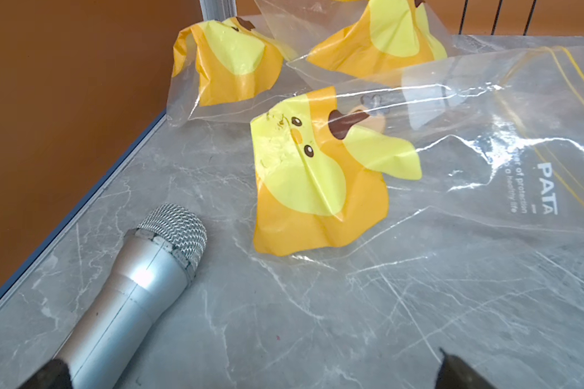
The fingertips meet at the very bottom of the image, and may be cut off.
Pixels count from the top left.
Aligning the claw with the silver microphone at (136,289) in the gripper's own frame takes 2.5 inches left and 2.2 inches down.
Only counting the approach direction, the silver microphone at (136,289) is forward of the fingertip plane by 3.5 inches.
